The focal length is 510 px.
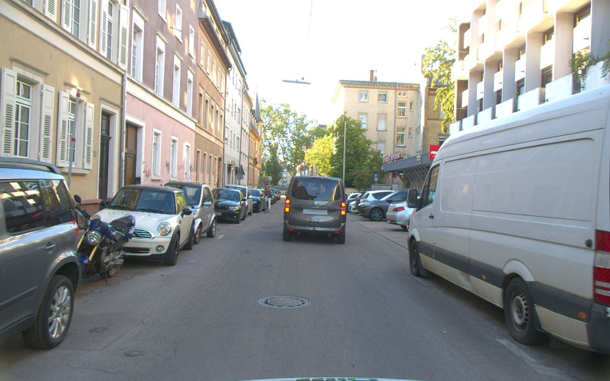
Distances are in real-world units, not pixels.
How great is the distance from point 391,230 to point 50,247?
17.6m

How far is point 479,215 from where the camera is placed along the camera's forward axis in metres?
6.83

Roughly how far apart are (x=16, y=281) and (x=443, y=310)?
5011 mm

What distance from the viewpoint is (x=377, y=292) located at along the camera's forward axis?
7691 millimetres

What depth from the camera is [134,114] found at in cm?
1885

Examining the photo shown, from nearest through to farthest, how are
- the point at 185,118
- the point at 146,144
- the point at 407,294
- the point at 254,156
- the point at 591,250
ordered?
1. the point at 591,250
2. the point at 407,294
3. the point at 146,144
4. the point at 185,118
5. the point at 254,156

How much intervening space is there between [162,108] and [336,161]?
40.5 m

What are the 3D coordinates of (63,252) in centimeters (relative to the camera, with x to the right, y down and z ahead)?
(-227, 57, 473)

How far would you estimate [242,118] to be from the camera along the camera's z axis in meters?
56.3

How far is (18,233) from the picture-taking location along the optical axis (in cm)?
411

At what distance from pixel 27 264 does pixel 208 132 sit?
30717mm

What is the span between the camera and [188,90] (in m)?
28.7

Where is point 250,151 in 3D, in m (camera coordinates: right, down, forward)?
(-7.83, -4.45, 67.04)

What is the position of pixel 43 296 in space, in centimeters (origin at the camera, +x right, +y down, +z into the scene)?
(-227, 89, 437)

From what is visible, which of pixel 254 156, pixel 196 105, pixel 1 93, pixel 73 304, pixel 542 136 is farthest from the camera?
pixel 254 156

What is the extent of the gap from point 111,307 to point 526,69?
1421 inches

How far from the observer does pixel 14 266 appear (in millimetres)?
3928

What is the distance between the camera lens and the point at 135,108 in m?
18.9

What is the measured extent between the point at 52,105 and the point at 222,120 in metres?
28.9

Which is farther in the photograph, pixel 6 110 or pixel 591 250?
pixel 6 110

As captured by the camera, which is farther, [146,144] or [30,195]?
[146,144]

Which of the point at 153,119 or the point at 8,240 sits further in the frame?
the point at 153,119

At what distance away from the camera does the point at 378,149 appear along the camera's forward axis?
61.6 m
